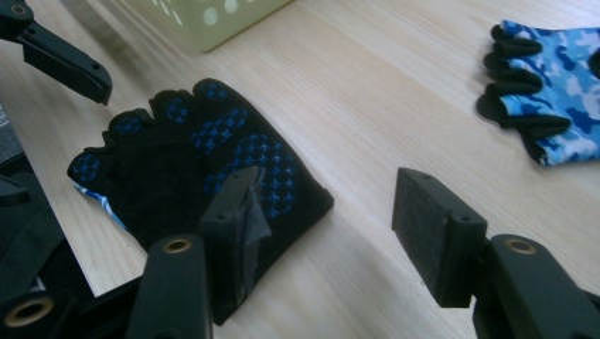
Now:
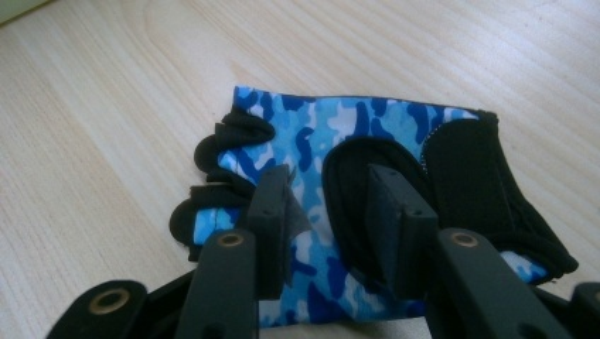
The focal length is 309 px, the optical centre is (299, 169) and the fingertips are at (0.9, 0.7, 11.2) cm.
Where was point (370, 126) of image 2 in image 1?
out of view
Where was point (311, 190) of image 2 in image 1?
[586, 78]
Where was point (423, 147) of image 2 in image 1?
out of view
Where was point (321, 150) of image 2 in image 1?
[581, 57]
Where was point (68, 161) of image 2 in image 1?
[382, 77]
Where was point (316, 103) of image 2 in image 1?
[563, 32]
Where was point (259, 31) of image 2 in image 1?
out of view
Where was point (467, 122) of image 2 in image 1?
out of view
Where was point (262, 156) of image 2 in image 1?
[538, 61]
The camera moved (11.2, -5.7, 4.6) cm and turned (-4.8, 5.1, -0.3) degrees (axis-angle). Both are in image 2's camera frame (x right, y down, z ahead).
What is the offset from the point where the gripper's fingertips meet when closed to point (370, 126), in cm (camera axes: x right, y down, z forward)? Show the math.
Match in image 1: out of view, so can't triangulate
Estimated depth ≈ 10.5 cm
Right of the camera = (x - centre x) × depth / focal length = (370 - 299) × 10.5 / 309 = 2.4 cm
Down from the camera = (y - centre y) × depth / focal length = (126 - 169) × 10.5 / 309 = -1.5 cm
From the fingertips = (right, down, depth) - fingertips = (2.4, -1.5, 10.5) - (0.9, 0.7, 11.2) = (1.5, -2.2, -0.7) cm
Is that point where the fingertips would close? no
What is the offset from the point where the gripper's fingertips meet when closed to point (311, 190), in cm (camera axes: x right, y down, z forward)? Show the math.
Match in image 1: (586, 78)
Lens distortion: small
Corrected for the turn = (586, 78) rotated by (4.8, -5.1, 0.3) degrees = (546, 58)
Disparity in x = 546 - 311 = 235 px
Pixels from centre = 546 - 299 = 247 px
Depth = (focal length × move right - pixels from centre × move ahead) / disparity = (309 × 11.2 - 247 × 4.6) / 235 = (3460.8 - 1136.2) / 235 = 2324.6 / 235 = 9.9 cm
Right of the camera = (x - centre x) × depth / focal length = (311 - 299) × 9.9 / 309 = 0.4 cm
Down from the camera = (y - centre y) × depth / focal length = (190 - 169) × 9.9 / 309 = 0.7 cm
From the fingertips = (right, down, depth) - fingertips = (0.4, 0.7, 9.9) - (0.9, 0.7, 11.2) = (-0.5, 0.0, -1.3) cm
Is that point where the fingertips would close? yes
